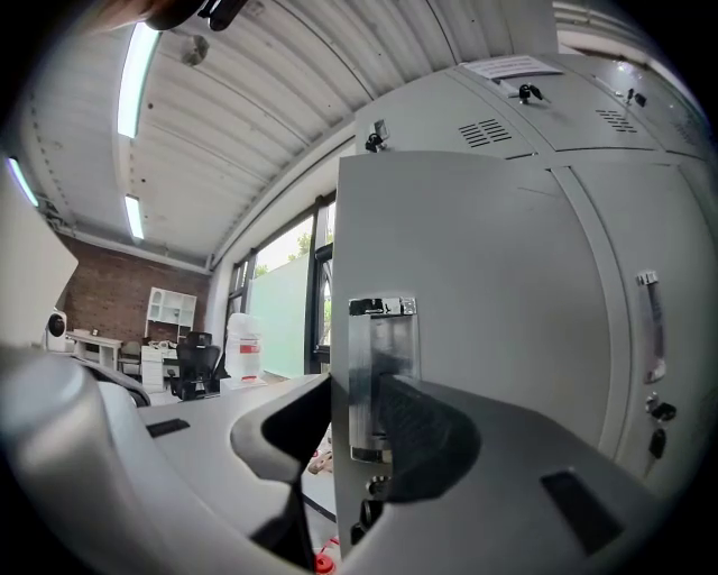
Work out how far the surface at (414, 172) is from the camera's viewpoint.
Roughly 12 cm from the viewpoint.

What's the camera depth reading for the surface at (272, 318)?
It's about 183 cm away.

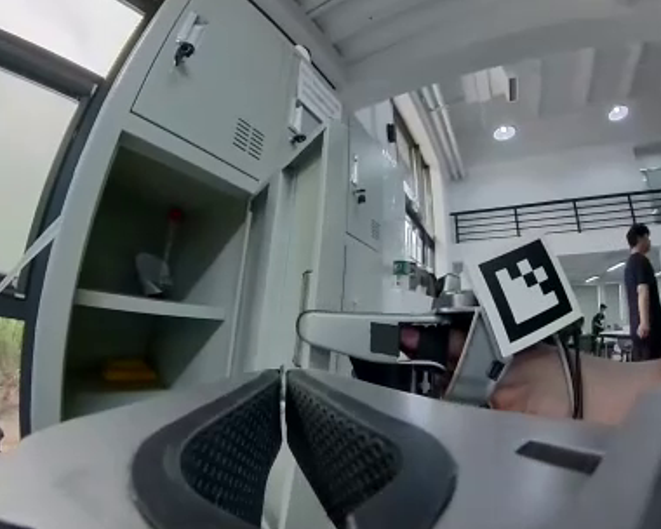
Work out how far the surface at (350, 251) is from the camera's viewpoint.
Roughly 74 cm from the viewpoint.

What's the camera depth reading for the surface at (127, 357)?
It's about 56 cm away.

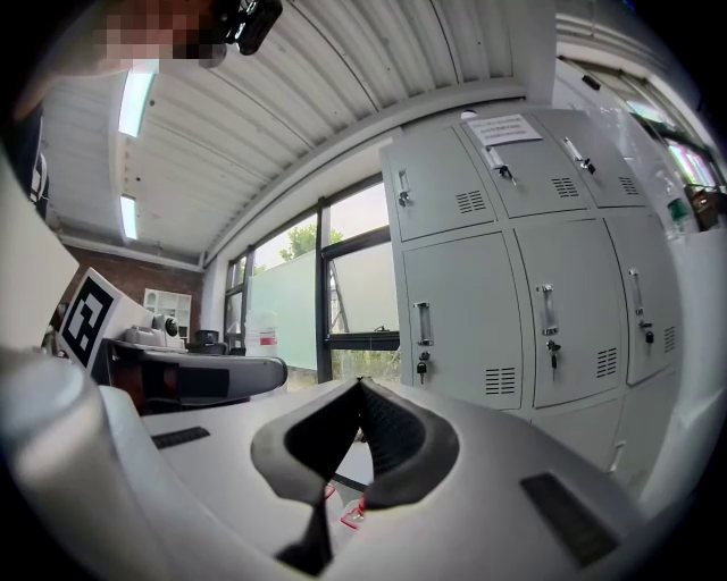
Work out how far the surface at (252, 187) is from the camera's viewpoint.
Roughly 174 cm from the viewpoint.

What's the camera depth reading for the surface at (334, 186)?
It's about 161 cm away.

